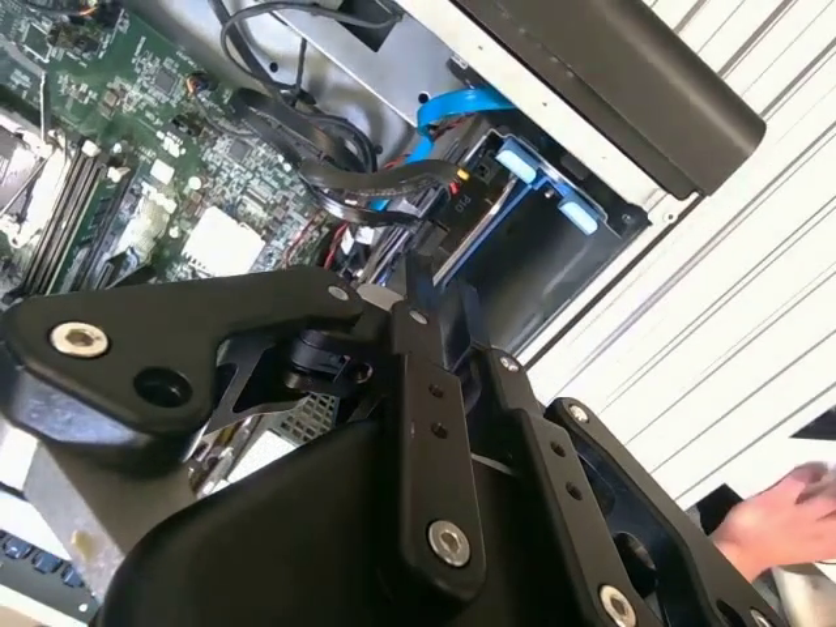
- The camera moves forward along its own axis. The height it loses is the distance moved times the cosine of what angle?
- 27 deg
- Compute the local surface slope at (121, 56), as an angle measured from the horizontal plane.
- 2 deg
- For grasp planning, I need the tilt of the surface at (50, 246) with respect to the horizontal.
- 26 deg
